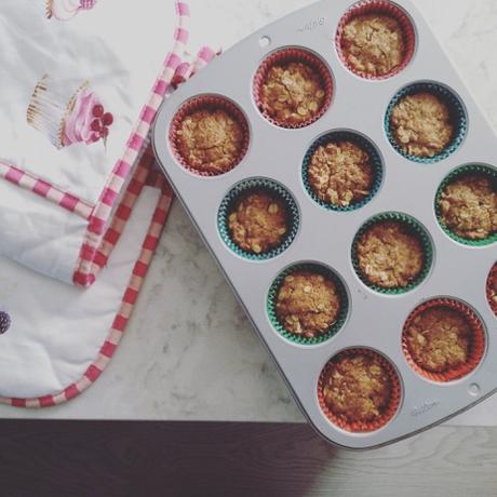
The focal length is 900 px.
- Estimate the pink cupcake liner at pixel [207, 106]'s real width, not how big it looks in the image. Roughly is fine.
- Around 7cm, I'd say.
- I need the width of the blue cupcake liner at pixel [245, 190]. Roughly is fine.
- That'd be about 7cm.
- For a 5cm opening, is the pleated paper liner at pixel [473, 347] narrow enough? Reply YES or NO.
- NO
- 9cm of clearance, enough for the paper cupcake liner at pixel [362, 424]? Reply YES or NO.
- YES
- How far back from the lens is the pleated paper liner at pixel [473, 347]? Roughly is fine.
- 75cm, roughly.
- In the real world, how wide is the green cupcake liner at pixel [424, 242]? Roughly is fine.
- The green cupcake liner at pixel [424, 242]: about 7cm.
